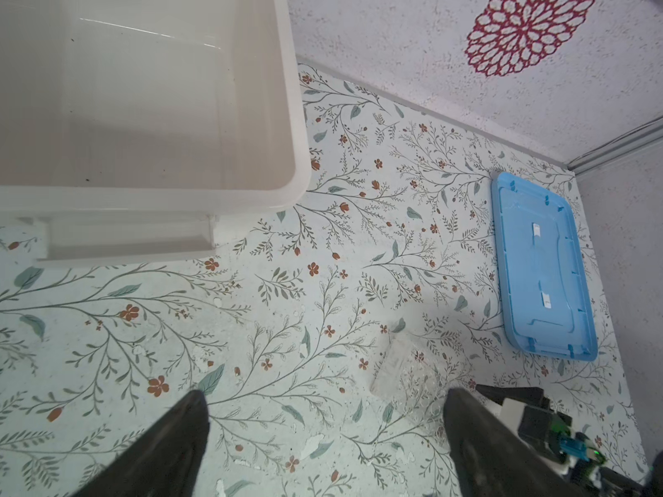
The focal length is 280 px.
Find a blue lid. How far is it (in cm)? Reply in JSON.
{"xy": [548, 319], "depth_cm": 53.4}
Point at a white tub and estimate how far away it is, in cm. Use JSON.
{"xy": [131, 131], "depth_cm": 33.4}
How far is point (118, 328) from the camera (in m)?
0.282
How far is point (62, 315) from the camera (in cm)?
26.8
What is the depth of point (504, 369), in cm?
46.6
